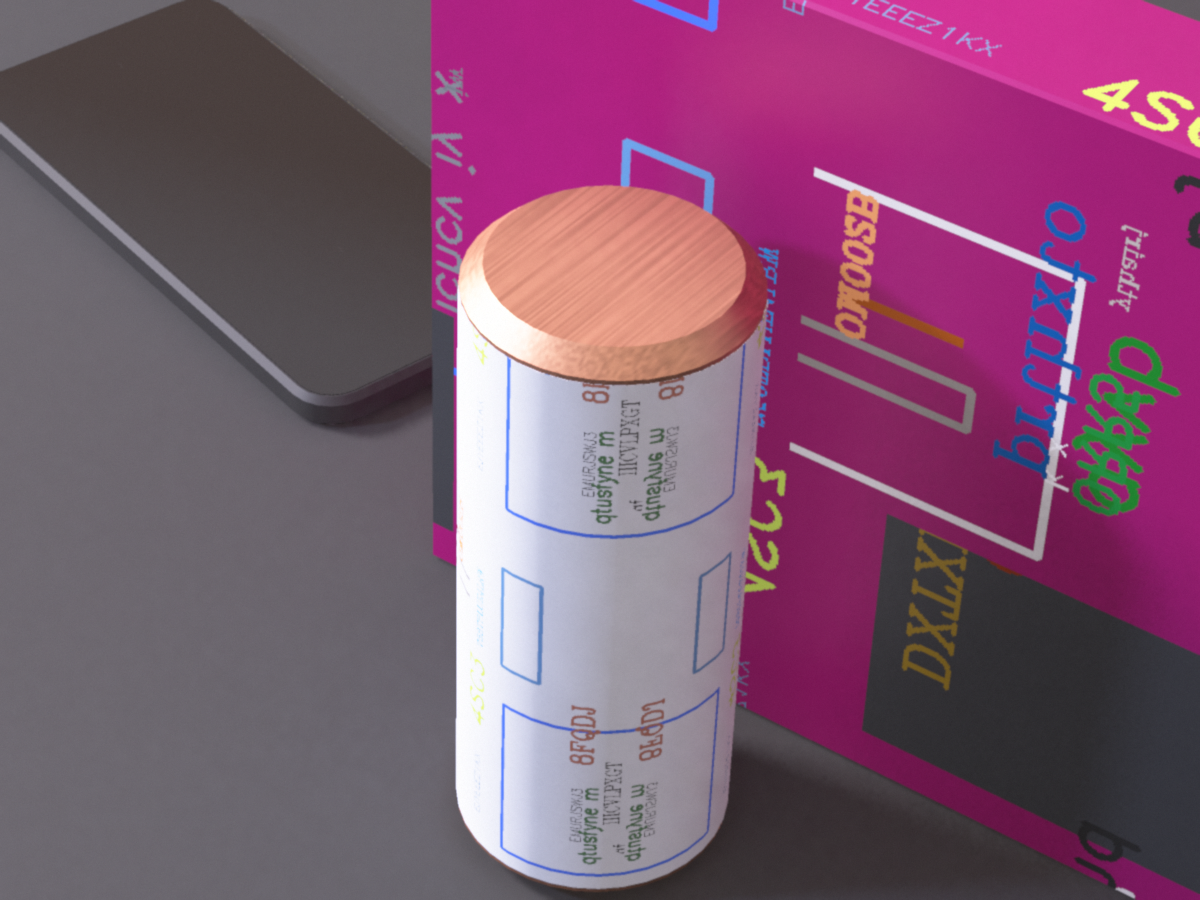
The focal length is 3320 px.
At what distance from the camera does the can near (603,530) appear?
A. 57.1 cm
B. 31.1 cm
C. 192.5 cm
D. 104.8 cm
A.
At what distance from the camera does the phone near (241,199) appear?
A. 78.7 cm
B. 130.6 cm
C. 47.5 cm
D. 216.7 cm
A.
At what distance from the camera does the spot at pixel (249,94) appear?
A. 147.5 cm
B. 82.0 cm
C. 45.6 cm
B.
At what distance from the camera does the spot at pixel (545,235) appear?
A. 27.0 cm
B. 57.2 cm
B.
At what distance from the camera does the spot at pixel (444,498) appear?
A. 38.1 cm
B. 69.4 cm
B.
At what distance from the camera does the spot at pixel (450,614) appear?
A. 118.4 cm
B. 69.4 cm
B.
Find the depth of the spot at pixel (325,126).
A. 81.1 cm
B. 115.4 cm
A.
